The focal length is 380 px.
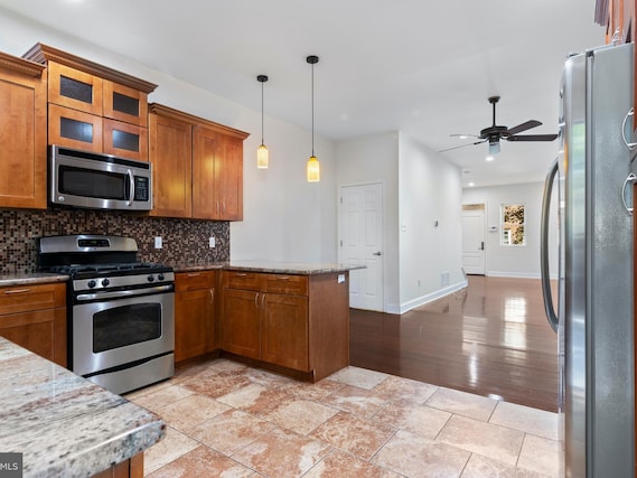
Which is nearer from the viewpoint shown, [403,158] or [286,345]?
[286,345]

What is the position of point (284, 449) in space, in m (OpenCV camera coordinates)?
(-0.19, 1.15, 2.07)

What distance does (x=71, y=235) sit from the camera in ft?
9.31

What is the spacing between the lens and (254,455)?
2007 millimetres

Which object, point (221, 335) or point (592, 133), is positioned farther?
point (221, 335)

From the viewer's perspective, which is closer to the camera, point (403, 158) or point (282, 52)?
point (282, 52)

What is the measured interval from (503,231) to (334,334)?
958cm

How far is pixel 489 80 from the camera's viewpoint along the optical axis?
4.01 meters

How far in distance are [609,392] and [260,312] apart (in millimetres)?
2541

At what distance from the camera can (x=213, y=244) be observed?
4.15 metres

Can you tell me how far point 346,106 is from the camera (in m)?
4.75

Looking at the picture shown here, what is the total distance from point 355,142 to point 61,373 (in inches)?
231

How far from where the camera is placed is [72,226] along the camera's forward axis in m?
2.96

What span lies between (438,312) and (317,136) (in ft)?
10.7

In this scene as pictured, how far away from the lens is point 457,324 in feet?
16.5

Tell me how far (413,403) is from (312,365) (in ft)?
2.61

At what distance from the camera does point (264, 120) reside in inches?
193

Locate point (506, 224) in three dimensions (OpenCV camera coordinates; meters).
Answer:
(5.41, -0.42, 11.22)

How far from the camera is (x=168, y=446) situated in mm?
2073

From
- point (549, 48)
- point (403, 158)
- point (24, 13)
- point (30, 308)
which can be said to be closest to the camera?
point (30, 308)

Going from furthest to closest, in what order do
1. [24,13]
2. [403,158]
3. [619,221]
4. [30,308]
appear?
[403,158]
[24,13]
[30,308]
[619,221]

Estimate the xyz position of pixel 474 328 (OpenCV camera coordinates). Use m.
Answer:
(1.92, 1.11, 4.79)

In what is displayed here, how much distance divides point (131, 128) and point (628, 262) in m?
3.25
